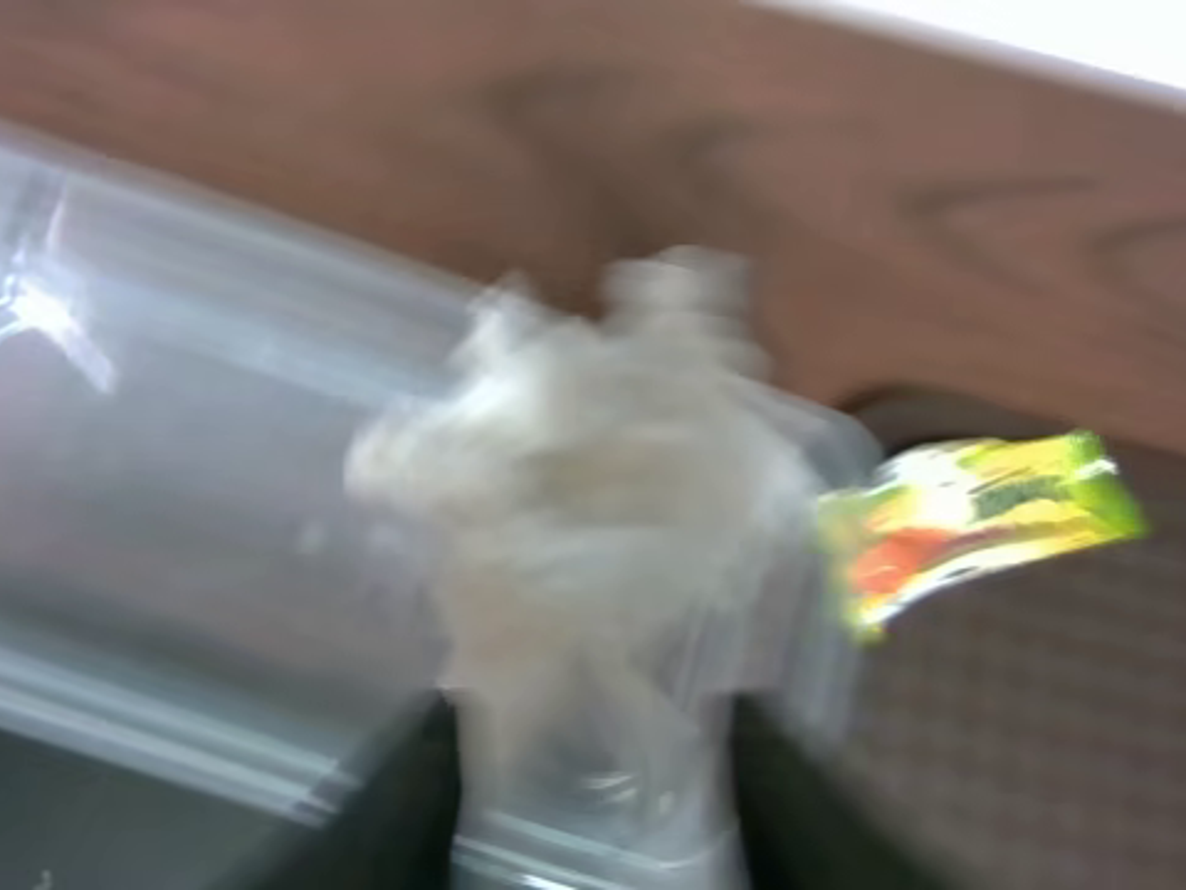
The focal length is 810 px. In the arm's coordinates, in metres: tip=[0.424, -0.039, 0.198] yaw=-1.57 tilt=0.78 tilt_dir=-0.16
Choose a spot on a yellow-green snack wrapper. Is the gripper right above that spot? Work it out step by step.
Yellow-green snack wrapper: at (979, 505)
Spot straight below the gripper: (496, 710)
Offset right in the image ≈ 0.181 m
Offset up in the image ≈ 0.076 m
Image right, in the arm's axes = (cos(yaw), sin(yaw)) = (cos(-1.57), sin(-1.57)) = (0.001, -1.000)
Image up, in the arm's axes = (-sin(yaw), cos(yaw)) = (1.000, 0.001)
Move = offset right * image right + offset up * image up = 0.181 * (0.001, -1.000) + 0.076 * (1.000, 0.001) = (0.076, -0.181) m
New position = tip + move = (0.424, -0.039) + (0.076, -0.181) = (0.500, -0.220) m
Length of the move = sqrt(0.076^2 + (-0.181)^2) = 0.196 m
Lined up (within 0.02 m)? 0.196 >= 0.02, so no
